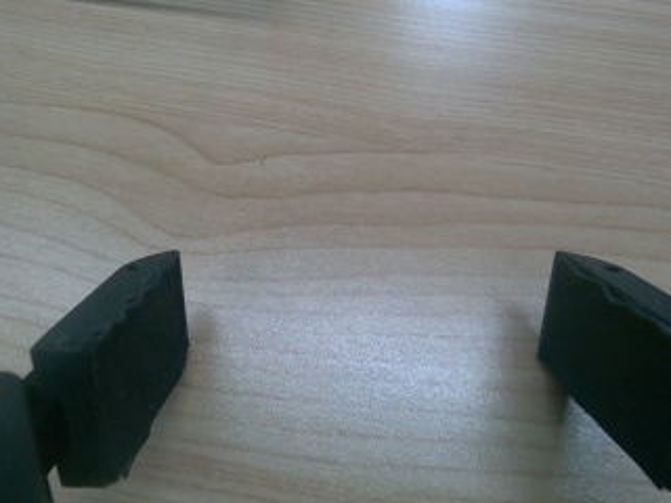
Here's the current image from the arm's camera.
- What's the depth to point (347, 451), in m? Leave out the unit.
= 0.093
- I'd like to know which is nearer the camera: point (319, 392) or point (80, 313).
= point (80, 313)
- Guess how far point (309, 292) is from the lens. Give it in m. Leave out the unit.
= 0.110
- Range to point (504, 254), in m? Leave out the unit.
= 0.116
